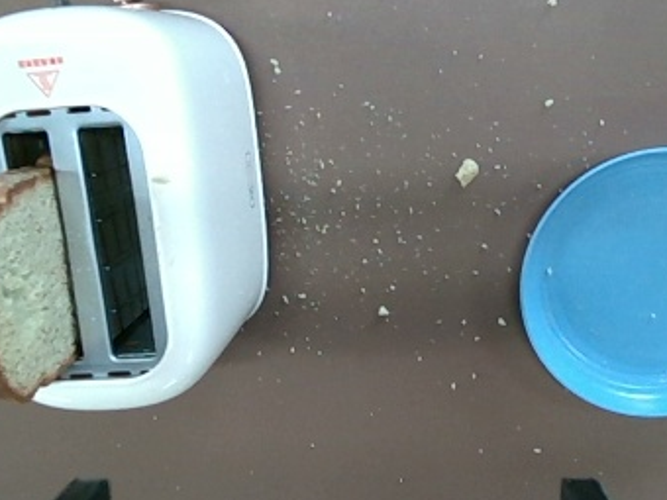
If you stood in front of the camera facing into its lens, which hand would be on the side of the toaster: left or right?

Right

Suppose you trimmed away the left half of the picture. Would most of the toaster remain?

No

